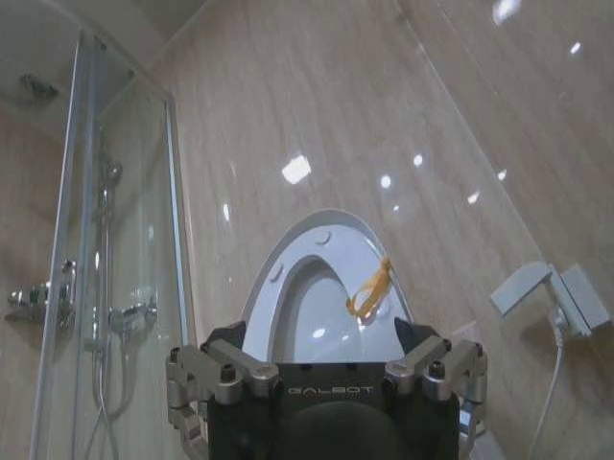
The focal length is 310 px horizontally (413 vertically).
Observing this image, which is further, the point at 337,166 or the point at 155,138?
the point at 155,138

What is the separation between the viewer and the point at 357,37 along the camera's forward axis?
1174 millimetres

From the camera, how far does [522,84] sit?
1.544ft

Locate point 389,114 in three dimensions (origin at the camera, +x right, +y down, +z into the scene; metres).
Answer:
(0.254, -0.295, 1.020)

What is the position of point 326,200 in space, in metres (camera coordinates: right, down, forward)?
(0.049, -0.086, 1.046)

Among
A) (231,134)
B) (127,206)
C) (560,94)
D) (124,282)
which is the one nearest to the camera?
(560,94)

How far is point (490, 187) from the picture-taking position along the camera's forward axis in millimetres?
789

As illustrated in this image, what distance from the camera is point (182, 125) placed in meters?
1.57

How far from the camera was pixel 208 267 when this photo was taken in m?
1.22

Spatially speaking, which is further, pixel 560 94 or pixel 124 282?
pixel 124 282

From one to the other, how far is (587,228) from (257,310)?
586 mm

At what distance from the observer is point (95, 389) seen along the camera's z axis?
82.5 cm

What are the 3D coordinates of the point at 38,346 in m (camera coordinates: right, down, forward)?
(-1.239, 0.379, 1.406)

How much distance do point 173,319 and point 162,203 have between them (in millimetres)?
415

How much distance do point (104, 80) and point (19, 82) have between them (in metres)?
0.76

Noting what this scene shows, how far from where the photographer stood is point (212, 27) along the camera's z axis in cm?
168.6

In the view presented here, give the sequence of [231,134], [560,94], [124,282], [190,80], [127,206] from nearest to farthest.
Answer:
[560,94]
[124,282]
[127,206]
[231,134]
[190,80]

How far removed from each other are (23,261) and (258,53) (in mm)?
1353

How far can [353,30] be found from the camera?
119.3 cm

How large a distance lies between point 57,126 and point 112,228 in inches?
45.77

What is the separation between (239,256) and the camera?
45.56 inches

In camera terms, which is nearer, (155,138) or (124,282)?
(124,282)

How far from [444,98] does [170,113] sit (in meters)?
1.30
